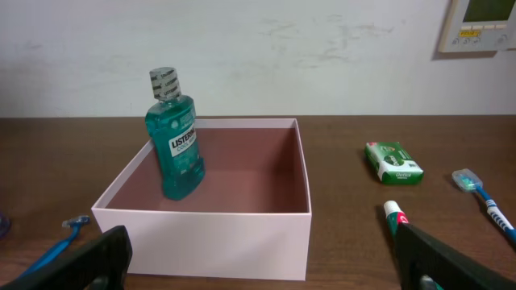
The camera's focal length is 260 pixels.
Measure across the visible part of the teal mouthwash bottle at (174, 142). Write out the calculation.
Actual size ~ 17.6 cm
Endpoints: (162, 67), (183, 197)
Apparent size = sqrt((183 - 162)**2 + (197 - 67)**2) = 132 px
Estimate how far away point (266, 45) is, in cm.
56.1
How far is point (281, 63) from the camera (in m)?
0.578
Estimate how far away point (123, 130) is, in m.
0.589
